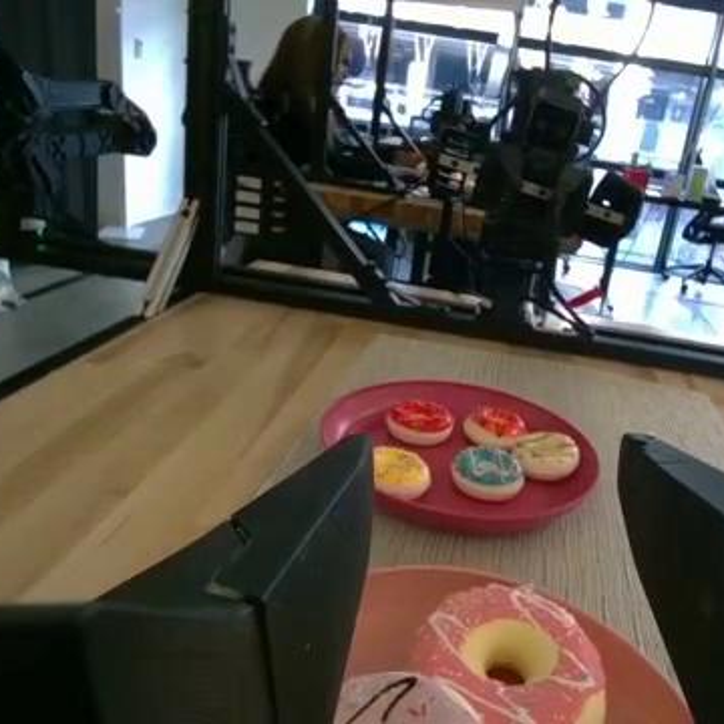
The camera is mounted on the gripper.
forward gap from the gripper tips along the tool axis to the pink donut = 4.7 inches.
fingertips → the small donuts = 13.2 inches.
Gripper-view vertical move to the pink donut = Down.
